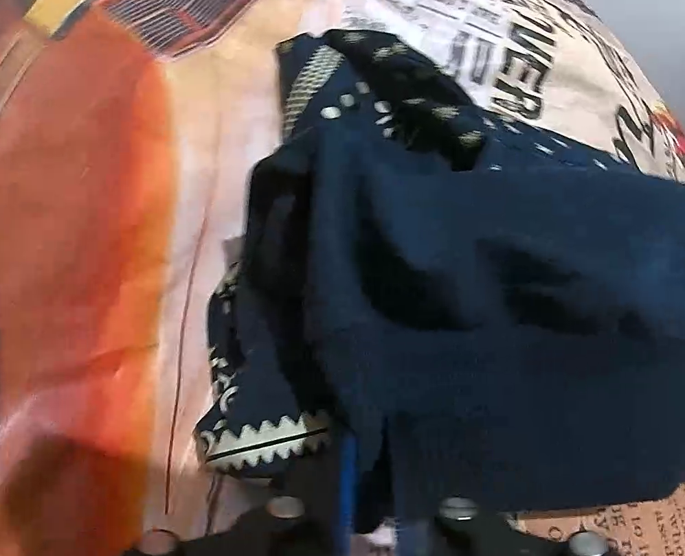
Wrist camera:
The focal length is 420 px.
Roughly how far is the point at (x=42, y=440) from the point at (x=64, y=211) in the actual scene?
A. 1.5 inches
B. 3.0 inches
B.
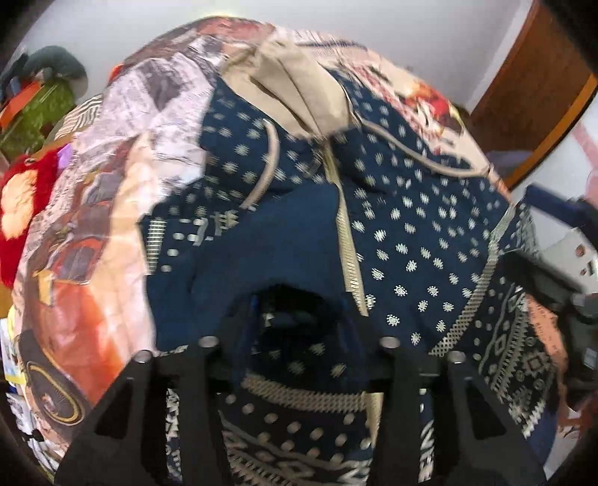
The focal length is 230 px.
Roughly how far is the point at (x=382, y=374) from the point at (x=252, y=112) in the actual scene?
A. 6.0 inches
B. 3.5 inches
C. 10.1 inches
C.
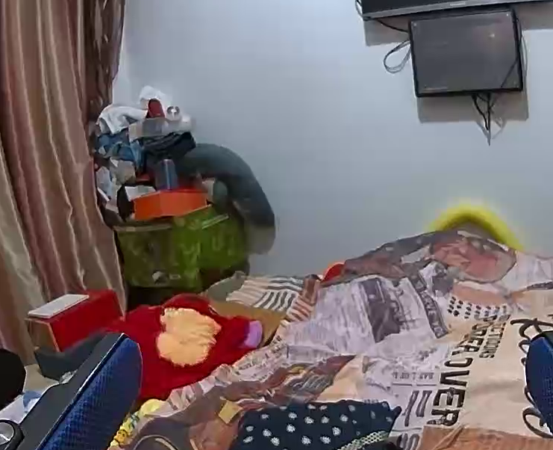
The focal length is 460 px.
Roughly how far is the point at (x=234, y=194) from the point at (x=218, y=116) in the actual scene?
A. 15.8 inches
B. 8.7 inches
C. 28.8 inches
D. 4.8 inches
A.
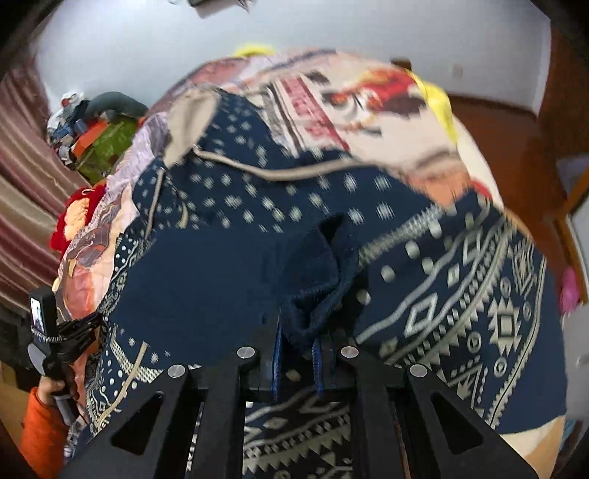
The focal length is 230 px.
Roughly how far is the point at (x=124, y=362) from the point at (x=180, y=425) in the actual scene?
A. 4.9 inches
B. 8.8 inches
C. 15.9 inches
B.
